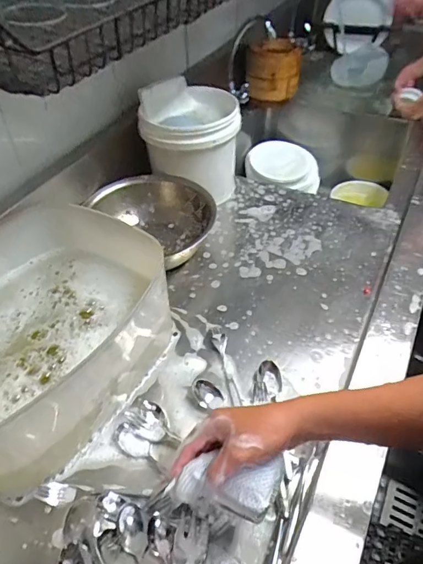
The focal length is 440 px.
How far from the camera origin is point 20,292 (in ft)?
2.375

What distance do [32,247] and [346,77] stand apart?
1.416 metres

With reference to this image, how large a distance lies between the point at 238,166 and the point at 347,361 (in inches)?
34.40

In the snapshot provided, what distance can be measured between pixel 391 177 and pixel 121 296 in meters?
1.620

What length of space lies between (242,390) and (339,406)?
0.817 ft

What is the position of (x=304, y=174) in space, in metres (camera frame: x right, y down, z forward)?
(0.305, -0.352, 1.442)

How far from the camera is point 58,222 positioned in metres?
0.757

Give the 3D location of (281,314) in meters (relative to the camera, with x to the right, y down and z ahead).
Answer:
(0.125, 0.058, 0.786)

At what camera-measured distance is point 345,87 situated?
5.354ft

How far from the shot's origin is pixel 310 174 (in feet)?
4.710

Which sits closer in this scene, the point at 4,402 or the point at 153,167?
the point at 4,402

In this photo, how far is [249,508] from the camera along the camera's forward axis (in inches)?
17.85

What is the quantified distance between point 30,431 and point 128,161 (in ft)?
2.255

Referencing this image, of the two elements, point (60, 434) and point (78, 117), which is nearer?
point (60, 434)

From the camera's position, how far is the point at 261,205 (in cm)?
103.4

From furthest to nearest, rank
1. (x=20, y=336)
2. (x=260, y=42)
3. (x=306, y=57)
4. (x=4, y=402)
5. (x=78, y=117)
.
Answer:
(x=306, y=57) > (x=260, y=42) > (x=78, y=117) > (x=20, y=336) > (x=4, y=402)

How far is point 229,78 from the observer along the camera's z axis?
119.9 centimetres

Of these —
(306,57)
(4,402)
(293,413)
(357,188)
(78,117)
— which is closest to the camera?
(293,413)

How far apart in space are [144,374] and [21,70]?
44.9cm

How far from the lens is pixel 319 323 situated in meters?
0.783

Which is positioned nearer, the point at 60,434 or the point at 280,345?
the point at 60,434

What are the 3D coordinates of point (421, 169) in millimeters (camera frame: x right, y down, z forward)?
(553, -297, 1158)

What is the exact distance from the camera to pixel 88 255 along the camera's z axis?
30.56 inches
